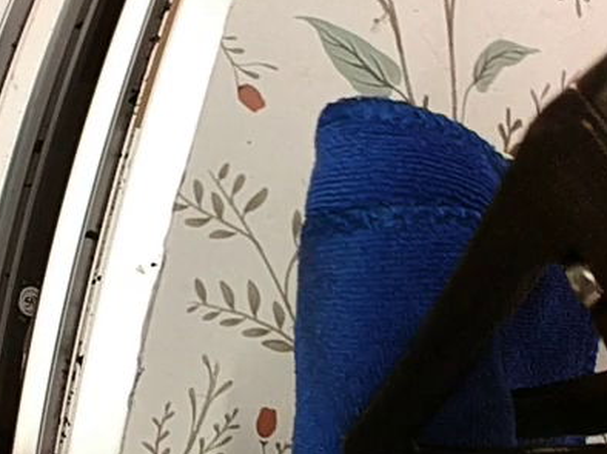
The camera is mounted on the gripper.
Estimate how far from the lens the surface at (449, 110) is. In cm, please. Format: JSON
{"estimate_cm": 14.6}
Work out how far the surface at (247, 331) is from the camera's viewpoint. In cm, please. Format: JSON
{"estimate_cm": 13.4}
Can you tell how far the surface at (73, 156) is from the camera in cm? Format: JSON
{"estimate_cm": 14.8}
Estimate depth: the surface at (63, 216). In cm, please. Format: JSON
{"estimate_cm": 14.7}
